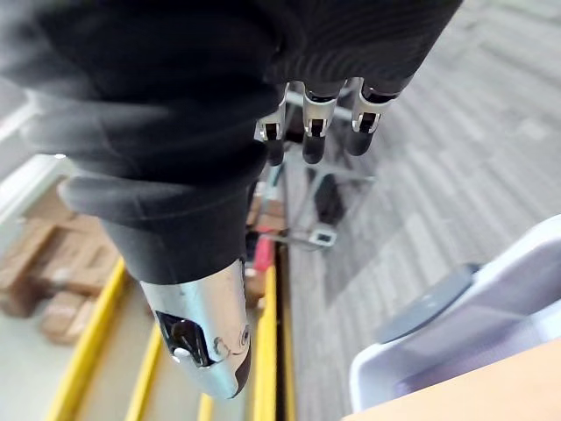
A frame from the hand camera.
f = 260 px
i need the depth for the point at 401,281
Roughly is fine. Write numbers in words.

One thousand eighty-four millimetres.

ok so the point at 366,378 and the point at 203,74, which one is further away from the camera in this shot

The point at 366,378.

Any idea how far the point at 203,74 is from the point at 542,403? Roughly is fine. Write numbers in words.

Two hundred fifty-three millimetres.

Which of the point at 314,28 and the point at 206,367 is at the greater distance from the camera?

The point at 206,367.

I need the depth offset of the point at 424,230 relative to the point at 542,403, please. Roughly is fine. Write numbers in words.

Eight hundred sixty-one millimetres.

